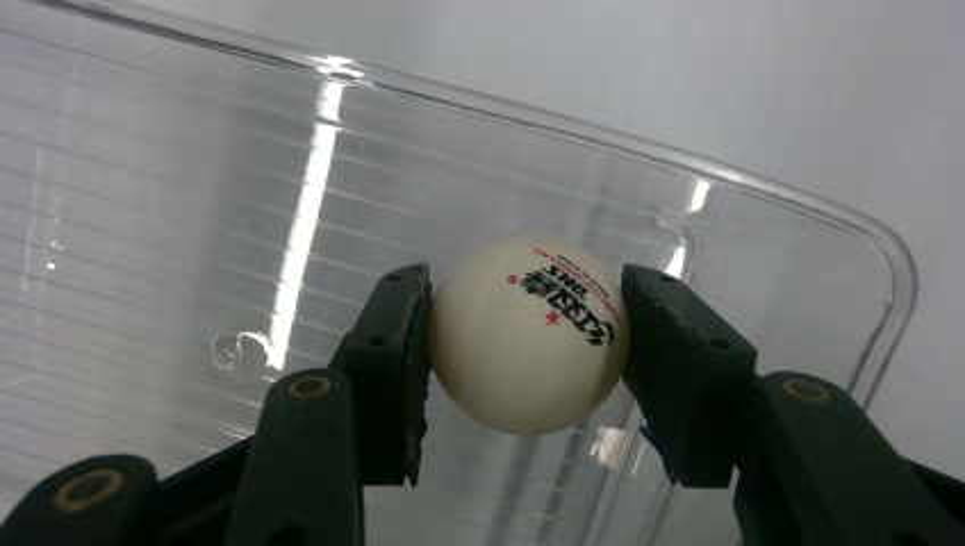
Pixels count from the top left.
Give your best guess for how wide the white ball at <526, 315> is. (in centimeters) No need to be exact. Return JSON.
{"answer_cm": 3}

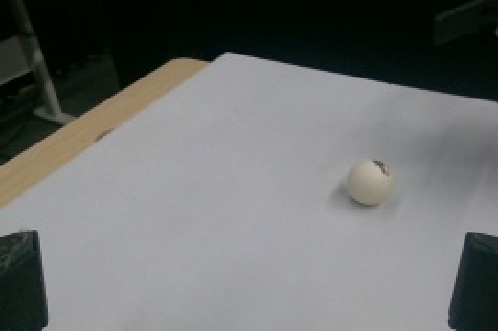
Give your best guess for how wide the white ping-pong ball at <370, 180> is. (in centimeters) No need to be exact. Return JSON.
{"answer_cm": 4}

